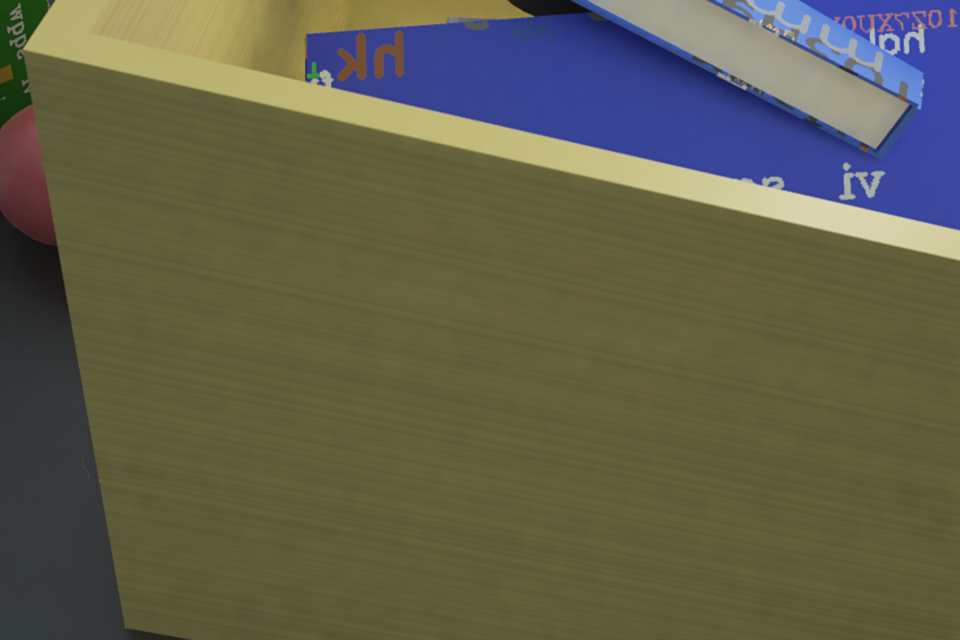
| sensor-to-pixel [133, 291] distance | 19.0 cm. |
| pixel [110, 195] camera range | 17.1 cm. |
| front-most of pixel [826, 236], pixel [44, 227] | Pixel [826, 236]. |
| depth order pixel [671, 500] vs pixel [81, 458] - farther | Pixel [81, 458]. |
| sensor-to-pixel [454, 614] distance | 28.4 cm. |
